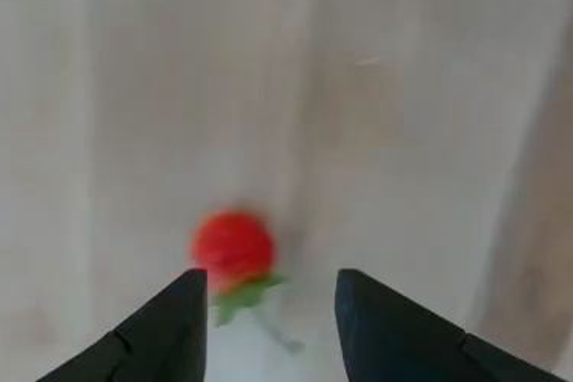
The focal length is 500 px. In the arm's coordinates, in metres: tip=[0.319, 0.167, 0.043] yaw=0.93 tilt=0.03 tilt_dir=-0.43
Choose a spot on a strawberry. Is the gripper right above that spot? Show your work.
Strawberry: pixel (234, 247)
Going straight down, the gripper lands at: (266, 206)
Error right in the picture ≈ -0.011 m
Error up in the picture ≈ -0.012 m
Picture right, in the arm's axes = (cos(yaw), sin(yaw)) = (cos(0.93), sin(0.93)) = (0.598, 0.802)
Picture up, in the arm's axes = (-sin(yaw), cos(yaw)) = (-0.802, 0.598)
Move = error right * picture right + error up * picture up = -0.011 * (0.598, 0.802) + (-0.012) * (-0.802, 0.598) = (0.003, -0.016) m
Goal = tip + move = (0.319, 0.167) + (0.003, -0.016) = (0.322, 0.151) m
Distance to move = sqrt(0.003^2 + (-0.016)^2) = 0.016 m
Lined up (within 0.02 m)? 0.016 < 0.02, so yes
